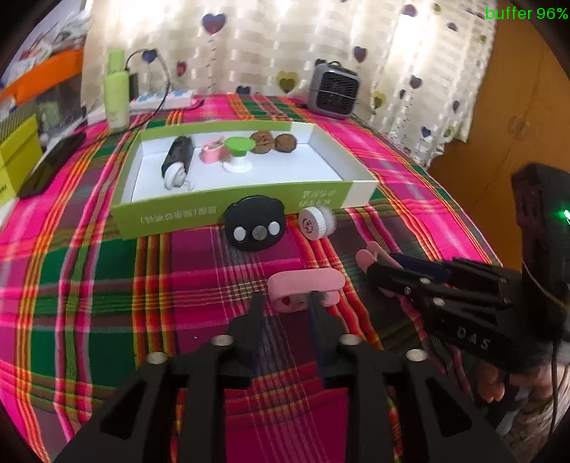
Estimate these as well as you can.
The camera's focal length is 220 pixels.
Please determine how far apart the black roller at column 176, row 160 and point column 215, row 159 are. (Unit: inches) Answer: 2.0 inches
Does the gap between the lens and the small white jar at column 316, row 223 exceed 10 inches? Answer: no
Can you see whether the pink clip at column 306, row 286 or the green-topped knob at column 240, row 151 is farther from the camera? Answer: the green-topped knob
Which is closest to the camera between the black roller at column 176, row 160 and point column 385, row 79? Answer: the black roller at column 176, row 160
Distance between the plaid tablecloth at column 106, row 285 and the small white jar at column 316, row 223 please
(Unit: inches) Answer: 6.5 inches
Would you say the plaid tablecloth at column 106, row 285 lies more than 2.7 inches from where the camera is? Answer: yes
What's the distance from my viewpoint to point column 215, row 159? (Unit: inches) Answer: 8.9 inches
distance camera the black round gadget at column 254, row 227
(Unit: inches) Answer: 6.1 inches
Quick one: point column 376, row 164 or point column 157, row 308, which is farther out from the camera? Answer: point column 376, row 164
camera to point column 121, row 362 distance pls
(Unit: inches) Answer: 3.5 inches
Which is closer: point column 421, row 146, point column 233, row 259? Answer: point column 233, row 259
